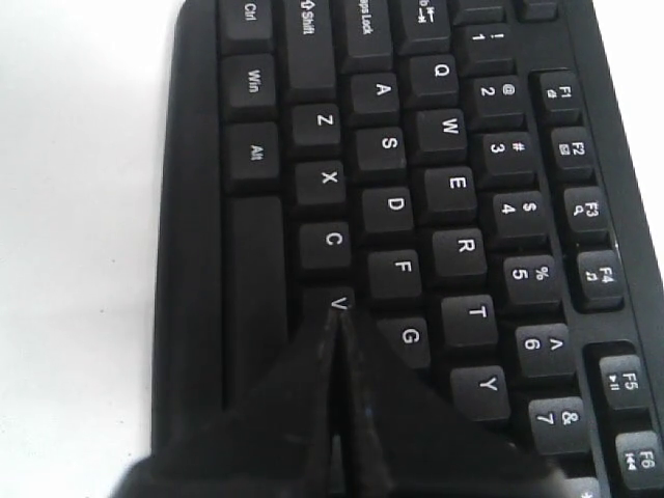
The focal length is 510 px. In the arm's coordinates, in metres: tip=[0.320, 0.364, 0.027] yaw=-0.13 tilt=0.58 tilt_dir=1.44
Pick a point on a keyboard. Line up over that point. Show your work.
Keyboard: at (413, 161)
Going straight down, the gripper lands at: (335, 368)
Gap right in the picture ≈ 0.023 m
Gap up in the picture ≈ 0.062 m
Picture right, in the arm's axes = (cos(yaw), sin(yaw)) = (cos(-0.13), sin(-0.13)) = (0.992, -0.130)
Picture up, in the arm's axes = (-sin(yaw), cos(yaw)) = (0.130, 0.992)
Move = gap right × picture right + gap up × picture up = 0.023 × (0.992, -0.130) + 0.062 × (0.130, 0.992) = (0.031, 0.059) m
Target = tip + move = (0.320, 0.364) + (0.031, 0.059) = (0.351, 0.423) m
Distance to move = √(0.031² + 0.059²) = 0.067 m
Lined up before moving (within 0.02 m)? 0.067 ≥ 0.02, so no
